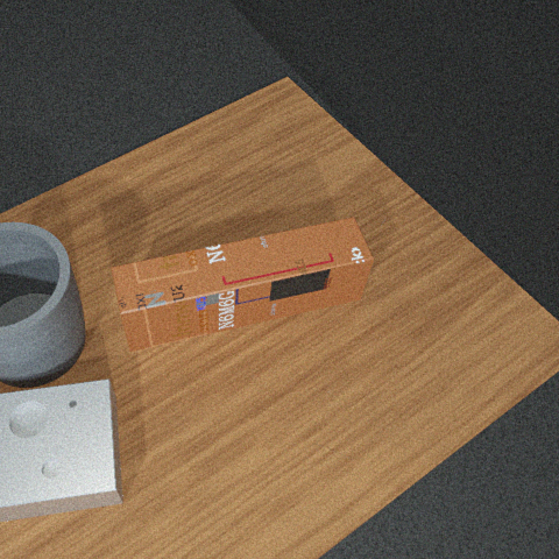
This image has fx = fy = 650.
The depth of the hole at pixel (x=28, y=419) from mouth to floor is 0.5 centimetres.
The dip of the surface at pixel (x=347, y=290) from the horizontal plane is 90°.
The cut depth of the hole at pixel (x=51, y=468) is 0.4 centimetres.
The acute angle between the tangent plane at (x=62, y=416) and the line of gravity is 90°.
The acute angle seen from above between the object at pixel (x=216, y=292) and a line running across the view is 17°.
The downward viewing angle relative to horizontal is 57°.
